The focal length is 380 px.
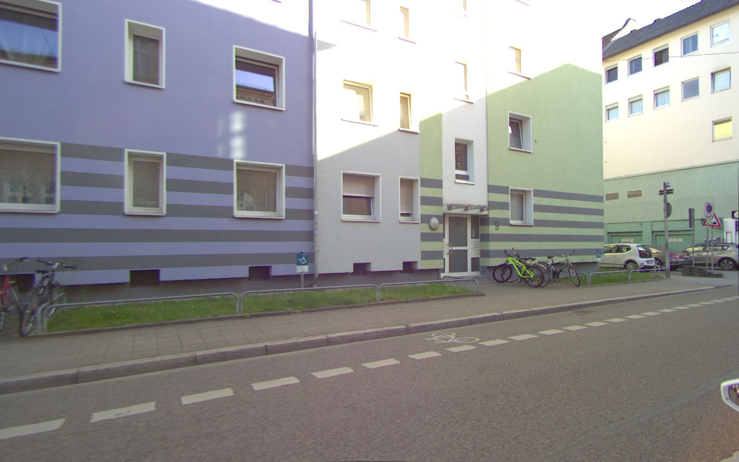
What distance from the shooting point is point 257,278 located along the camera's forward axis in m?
9.78

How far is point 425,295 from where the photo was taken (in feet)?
30.9

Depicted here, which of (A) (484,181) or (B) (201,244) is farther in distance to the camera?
(A) (484,181)

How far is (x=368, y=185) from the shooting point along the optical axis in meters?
11.5

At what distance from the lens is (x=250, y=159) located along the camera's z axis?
9.50 metres

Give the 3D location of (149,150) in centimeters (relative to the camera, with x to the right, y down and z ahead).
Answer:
(-495, -178, 843)

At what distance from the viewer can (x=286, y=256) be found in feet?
32.5

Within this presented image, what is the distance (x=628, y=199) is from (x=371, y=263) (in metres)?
26.3

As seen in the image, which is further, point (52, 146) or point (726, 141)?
point (726, 141)

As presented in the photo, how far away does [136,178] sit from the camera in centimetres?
863

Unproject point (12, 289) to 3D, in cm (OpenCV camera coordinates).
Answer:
(-647, 96, 680)

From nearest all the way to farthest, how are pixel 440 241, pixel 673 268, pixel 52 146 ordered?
pixel 52 146
pixel 440 241
pixel 673 268

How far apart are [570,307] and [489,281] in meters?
3.63

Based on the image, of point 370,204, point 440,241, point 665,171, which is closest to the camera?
point 370,204

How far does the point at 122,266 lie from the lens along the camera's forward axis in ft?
26.7

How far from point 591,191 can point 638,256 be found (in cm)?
570

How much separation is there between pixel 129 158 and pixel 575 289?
1239 cm

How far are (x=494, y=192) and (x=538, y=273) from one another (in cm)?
317

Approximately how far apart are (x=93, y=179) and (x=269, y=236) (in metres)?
3.82

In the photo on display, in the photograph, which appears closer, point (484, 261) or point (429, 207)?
point (429, 207)

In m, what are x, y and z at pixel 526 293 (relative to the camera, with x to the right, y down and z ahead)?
(4.25, 1.59, 10.43)

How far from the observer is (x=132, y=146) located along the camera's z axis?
27.1 feet

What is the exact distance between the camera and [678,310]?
8367 millimetres
